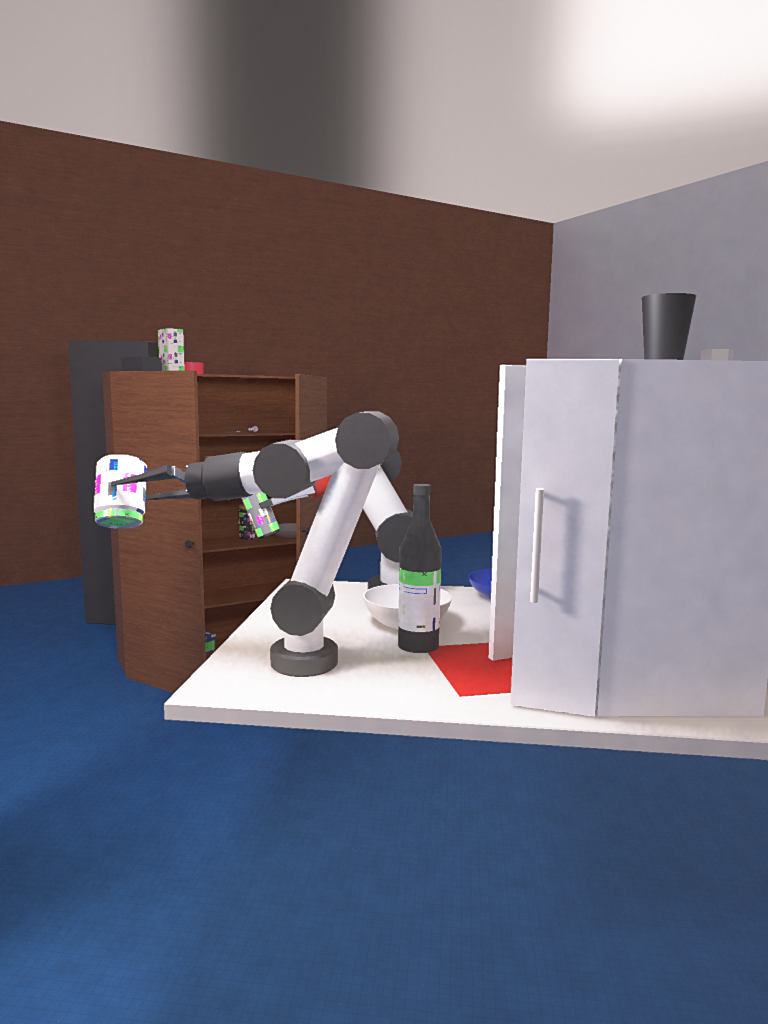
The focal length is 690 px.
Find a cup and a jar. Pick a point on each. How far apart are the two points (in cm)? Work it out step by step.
Cup: pixel (666, 324), depth ≈ 105.5 cm
Jar: pixel (119, 498), depth ≈ 114.1 cm
Difference in the image plane ≈ 91.3 cm
Depth difference = 114.1 - 105.5 = 8.6 cm
Distance = √(difference in the image plane² + depth difference²) = √(91.3² + 8.6²) = 91.7 cm
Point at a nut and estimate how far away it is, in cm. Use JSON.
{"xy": [717, 354], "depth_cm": 99.2}
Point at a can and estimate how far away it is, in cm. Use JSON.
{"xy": [260, 515], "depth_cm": 153.0}
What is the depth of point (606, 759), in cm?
212.4
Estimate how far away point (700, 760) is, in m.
2.125
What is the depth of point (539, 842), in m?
1.722
